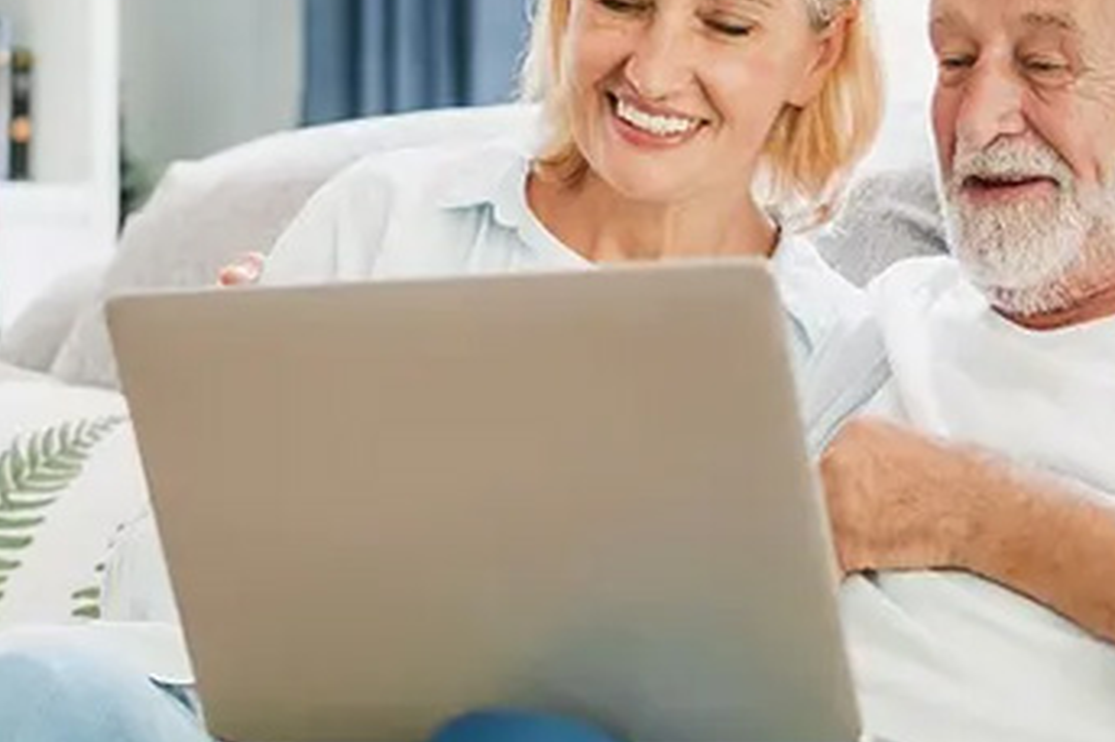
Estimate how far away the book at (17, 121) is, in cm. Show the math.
Endpoints: (19, 45), (18, 181)
Physical span ≈ 15.6 cm
Apparent span = √((19 − 18)² + (181 − 45)²) = 136 px
Focal length ≈ 3470 px
Depth = focal length × physical span / apparent span = 3470 × 15.6 / 136 = 398.0 cm
